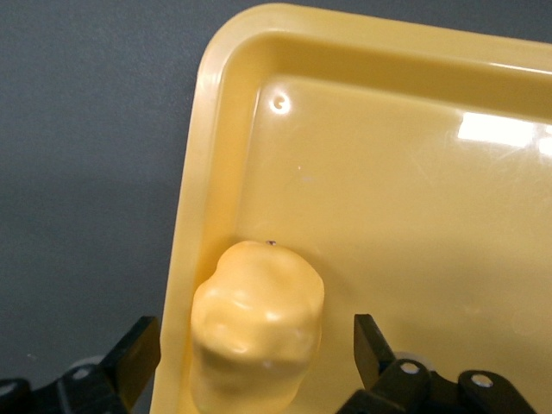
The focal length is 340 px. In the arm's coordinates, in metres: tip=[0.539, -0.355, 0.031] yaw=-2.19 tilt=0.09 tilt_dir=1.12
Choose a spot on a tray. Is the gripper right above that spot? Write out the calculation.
Tray: pixel (388, 216)
Spot straight below the gripper: (257, 337)
Offset right in the picture ≈ 0.070 m
Offset up in the picture ≈ 0.056 m
Picture right, in the arm's axes = (cos(yaw), sin(yaw)) = (cos(-2.19), sin(-2.19)) = (-0.580, -0.814)
Picture up, in the arm's axes = (-sin(yaw), cos(yaw)) = (0.814, -0.580)
Move = offset right * picture right + offset up * picture up = 0.070 * (-0.580, -0.814) + 0.056 * (0.814, -0.580) = (0.005, -0.089) m
New position = tip + move = (0.539, -0.355) + (0.005, -0.089) = (0.544, -0.444) m
Length of the move = sqrt(0.005^2 + (-0.089)^2) = 0.089 m
Lined up (within 0.02 m)? 0.089 >= 0.02, so no
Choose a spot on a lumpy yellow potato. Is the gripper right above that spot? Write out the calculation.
Lumpy yellow potato: pixel (257, 324)
Spot straight below the gripper: (257, 337)
Offset right in the picture ≈ 0.002 m
Offset up in the picture ≈ 0.014 m
Picture right, in the arm's axes = (cos(yaw), sin(yaw)) = (cos(-2.19), sin(-2.19)) = (-0.580, -0.814)
Picture up, in the arm's axes = (-sin(yaw), cos(yaw)) = (0.814, -0.580)
Move = offset right * picture right + offset up * picture up = 0.002 * (-0.580, -0.814) + 0.014 * (0.814, -0.580) = (0.010, -0.010) m
New position = tip + move = (0.539, -0.355) + (0.010, -0.010) = (0.549, -0.365) m
Length of the move = sqrt(0.010^2 + (-0.010)^2) = 0.014 m
Lined up (within 0.02 m)? 0.014 < 0.02, so yes
